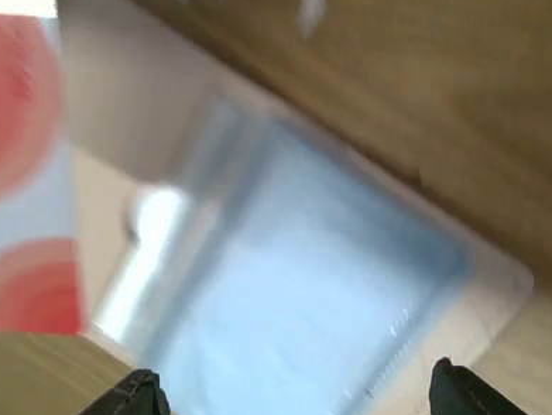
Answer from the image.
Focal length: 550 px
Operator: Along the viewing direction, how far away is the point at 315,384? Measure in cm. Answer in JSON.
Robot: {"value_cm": 16.1}
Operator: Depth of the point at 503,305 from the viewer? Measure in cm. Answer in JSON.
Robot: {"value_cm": 13.9}
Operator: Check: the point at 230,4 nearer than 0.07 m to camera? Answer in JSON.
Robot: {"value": false}
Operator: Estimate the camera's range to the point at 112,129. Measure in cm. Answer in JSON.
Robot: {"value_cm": 18.5}
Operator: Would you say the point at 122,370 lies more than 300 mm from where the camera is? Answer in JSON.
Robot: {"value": false}
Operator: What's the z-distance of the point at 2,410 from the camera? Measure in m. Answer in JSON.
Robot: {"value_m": 0.230}
